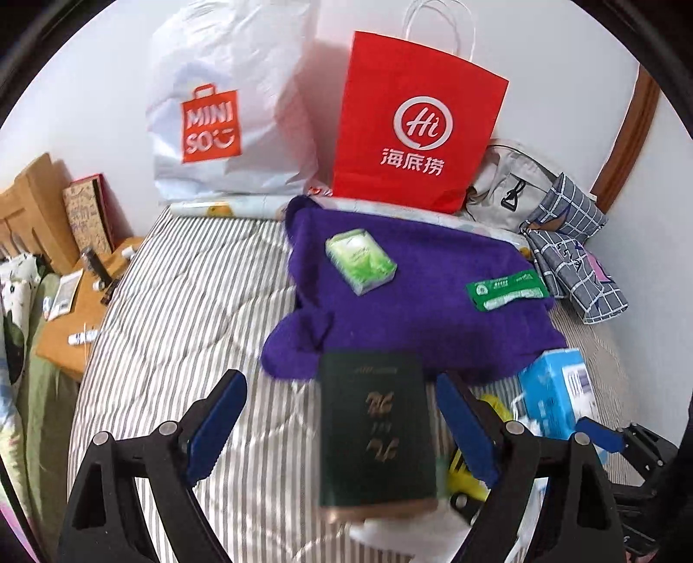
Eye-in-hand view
Estimate the camera's range to the surface at column 136, row 217.
A. 339mm
B. 495mm
B. 495mm
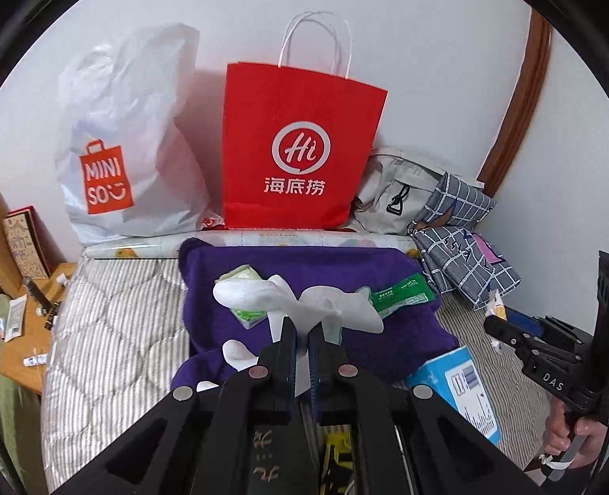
Estimate the camera's range to the surface at column 395, row 68.
A. 539mm
B. 353mm
B. 353mm
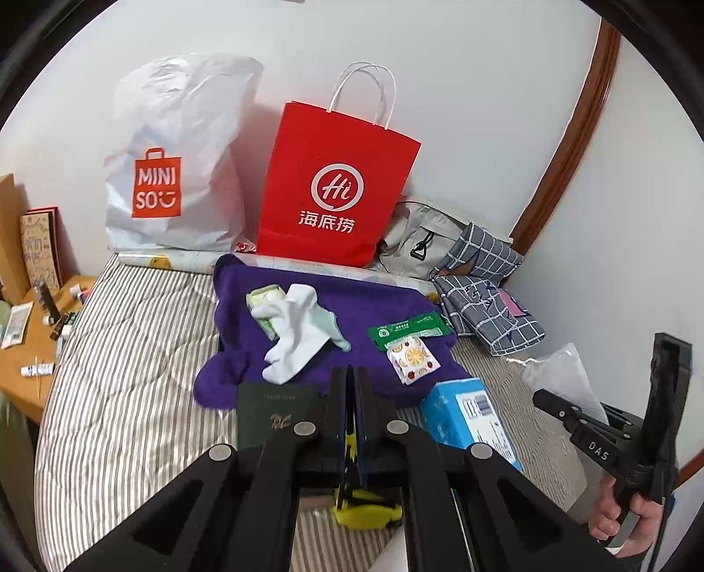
Estimate the camera's range to the surface at column 434, row 418.
A. 315mm
B. 181mm
A. 315mm
